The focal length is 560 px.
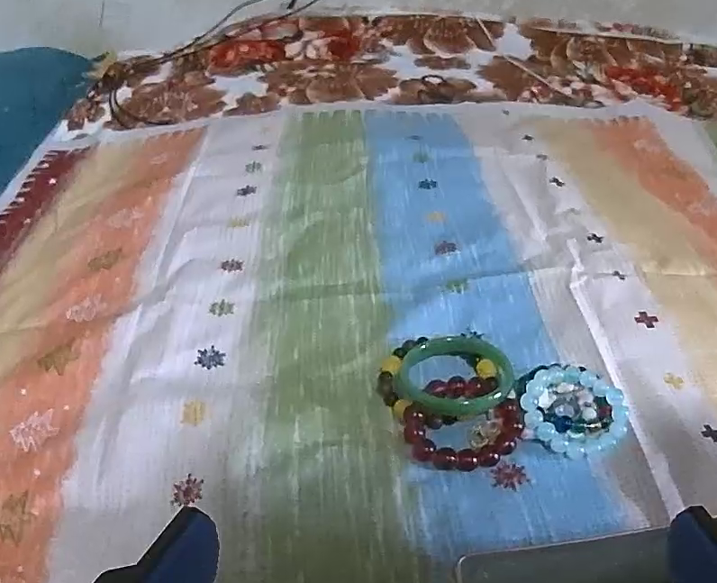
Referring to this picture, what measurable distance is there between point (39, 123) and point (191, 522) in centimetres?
86.5

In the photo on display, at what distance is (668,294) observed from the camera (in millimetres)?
412

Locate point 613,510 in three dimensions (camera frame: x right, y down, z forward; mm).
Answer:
(142, 122, 270)

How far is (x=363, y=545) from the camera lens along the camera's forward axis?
265 millimetres

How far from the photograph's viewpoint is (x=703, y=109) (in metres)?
0.784

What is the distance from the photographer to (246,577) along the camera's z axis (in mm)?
250

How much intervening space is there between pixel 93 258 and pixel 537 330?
1.355 ft

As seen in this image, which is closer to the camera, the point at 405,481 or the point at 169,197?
the point at 405,481

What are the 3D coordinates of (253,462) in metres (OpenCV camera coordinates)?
(-0.063, 0.098, 0.310)

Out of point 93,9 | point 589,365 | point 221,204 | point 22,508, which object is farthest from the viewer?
point 93,9

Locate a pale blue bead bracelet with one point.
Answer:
[573,411]

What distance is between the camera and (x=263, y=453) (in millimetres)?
315

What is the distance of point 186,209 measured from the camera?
0.555m

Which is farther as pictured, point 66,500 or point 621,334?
point 621,334

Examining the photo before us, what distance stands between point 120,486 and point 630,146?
0.705 m

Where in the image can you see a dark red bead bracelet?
(465, 447)

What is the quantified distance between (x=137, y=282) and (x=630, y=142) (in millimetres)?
636

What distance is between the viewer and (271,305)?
1.426ft

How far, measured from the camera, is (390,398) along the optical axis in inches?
13.82
